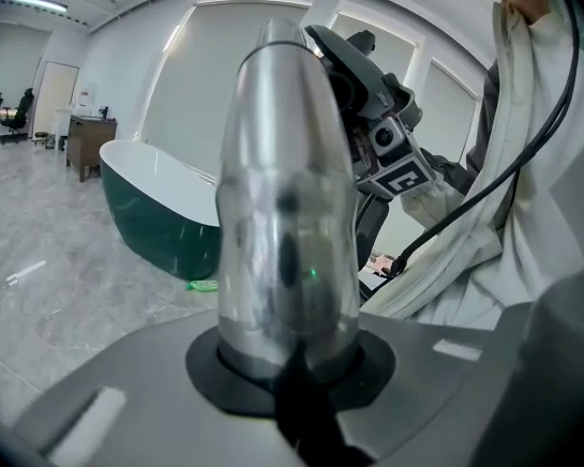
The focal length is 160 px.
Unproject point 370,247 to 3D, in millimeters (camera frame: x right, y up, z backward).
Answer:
(531, -103, -1045)

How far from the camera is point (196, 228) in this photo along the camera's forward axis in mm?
775

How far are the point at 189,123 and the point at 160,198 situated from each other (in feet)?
4.03

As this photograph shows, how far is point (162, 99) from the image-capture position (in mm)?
1210

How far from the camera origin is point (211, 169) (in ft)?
4.87

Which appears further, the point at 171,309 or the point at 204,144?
the point at 204,144

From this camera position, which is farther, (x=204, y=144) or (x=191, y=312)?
(x=204, y=144)

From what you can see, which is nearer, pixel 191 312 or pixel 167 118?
pixel 191 312

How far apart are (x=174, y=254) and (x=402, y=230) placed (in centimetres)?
197.5

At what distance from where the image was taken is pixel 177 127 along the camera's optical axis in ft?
4.41

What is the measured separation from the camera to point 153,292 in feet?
2.63

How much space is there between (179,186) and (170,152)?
100.6 centimetres

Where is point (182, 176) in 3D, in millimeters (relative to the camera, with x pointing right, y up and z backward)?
(-881, 452, -1092)

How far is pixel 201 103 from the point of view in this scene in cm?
123.9

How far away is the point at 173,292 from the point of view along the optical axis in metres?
0.88

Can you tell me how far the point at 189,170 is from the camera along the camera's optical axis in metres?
1.24

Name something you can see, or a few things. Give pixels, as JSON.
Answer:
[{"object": "silver vacuum wand", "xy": [286, 184]}]

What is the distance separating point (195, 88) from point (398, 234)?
8.758 ft
